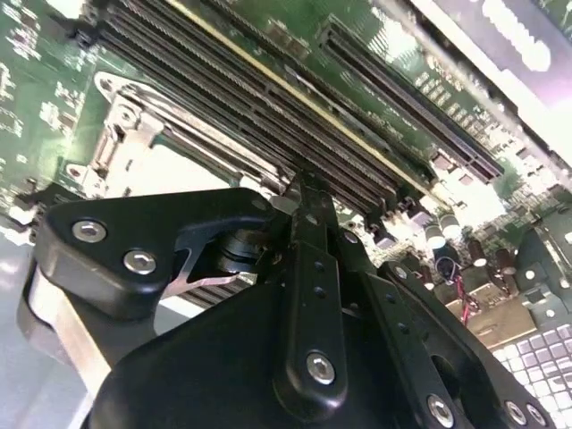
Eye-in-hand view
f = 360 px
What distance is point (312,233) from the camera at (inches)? 4.4 inches
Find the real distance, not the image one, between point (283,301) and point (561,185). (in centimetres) 14.2 centimetres
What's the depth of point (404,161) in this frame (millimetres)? 149 millimetres
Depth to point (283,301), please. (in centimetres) 8.0 centimetres
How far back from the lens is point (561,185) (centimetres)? 15.1 centimetres
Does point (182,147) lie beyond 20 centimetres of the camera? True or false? false
